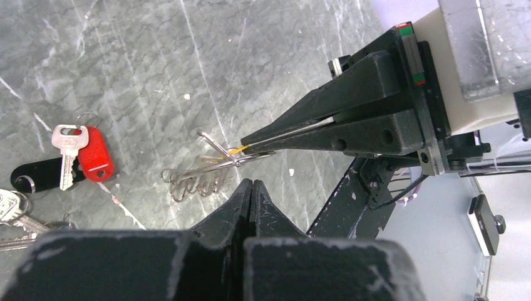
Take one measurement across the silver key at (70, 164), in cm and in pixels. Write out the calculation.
True size ≈ 5.1 cm
Opposite edges: (70, 125), (70, 186)
Apparent size = 186 − 125 = 61 px
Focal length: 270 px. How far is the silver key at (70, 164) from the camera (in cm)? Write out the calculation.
Distance from the camera = focal length × true size ÷ apparent size = 270 × 5.1 ÷ 61 = 22.6 cm
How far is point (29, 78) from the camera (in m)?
0.209
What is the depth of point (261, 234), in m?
0.076
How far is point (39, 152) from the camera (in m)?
0.205
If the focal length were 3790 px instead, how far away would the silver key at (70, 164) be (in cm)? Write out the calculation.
Distance from the camera = focal length × true size ÷ apparent size = 3790 × 5.1 ÷ 61 = 316.9 cm
